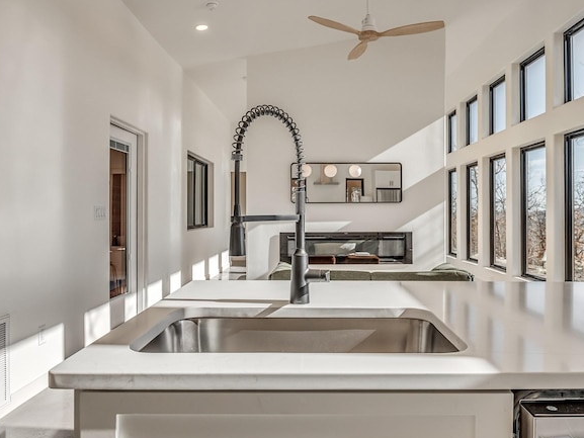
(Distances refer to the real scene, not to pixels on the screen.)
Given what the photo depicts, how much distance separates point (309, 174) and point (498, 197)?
8.58 ft

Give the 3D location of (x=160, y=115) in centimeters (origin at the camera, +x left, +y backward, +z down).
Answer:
(150, -561, -118)

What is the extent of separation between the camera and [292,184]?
22.2 ft

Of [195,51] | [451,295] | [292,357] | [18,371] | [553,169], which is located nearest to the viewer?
[292,357]

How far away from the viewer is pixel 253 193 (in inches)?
267

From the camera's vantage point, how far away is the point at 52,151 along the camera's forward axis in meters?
3.29

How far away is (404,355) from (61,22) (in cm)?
353

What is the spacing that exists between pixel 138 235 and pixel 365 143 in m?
3.38

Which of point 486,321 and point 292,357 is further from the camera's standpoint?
point 486,321

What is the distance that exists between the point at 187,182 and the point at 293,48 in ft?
7.84

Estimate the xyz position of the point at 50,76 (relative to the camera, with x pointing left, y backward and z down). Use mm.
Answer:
(1596, -3261, -941)

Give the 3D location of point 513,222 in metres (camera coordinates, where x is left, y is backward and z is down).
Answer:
(-2.64, -5.81, 0.04)

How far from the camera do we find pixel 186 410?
76 centimetres

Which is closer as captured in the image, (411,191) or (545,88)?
(545,88)

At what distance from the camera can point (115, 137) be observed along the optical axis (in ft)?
14.9

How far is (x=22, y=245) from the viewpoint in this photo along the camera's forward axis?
116 inches

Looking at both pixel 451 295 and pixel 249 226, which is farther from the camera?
pixel 249 226

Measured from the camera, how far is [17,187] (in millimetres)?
2891

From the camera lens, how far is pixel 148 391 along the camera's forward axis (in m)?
0.77

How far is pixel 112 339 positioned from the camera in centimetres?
97

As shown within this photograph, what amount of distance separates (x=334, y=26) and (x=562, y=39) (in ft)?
7.68

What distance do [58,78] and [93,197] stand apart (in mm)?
977

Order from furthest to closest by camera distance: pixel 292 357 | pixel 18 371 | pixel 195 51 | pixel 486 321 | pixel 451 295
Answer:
pixel 195 51, pixel 18 371, pixel 451 295, pixel 486 321, pixel 292 357
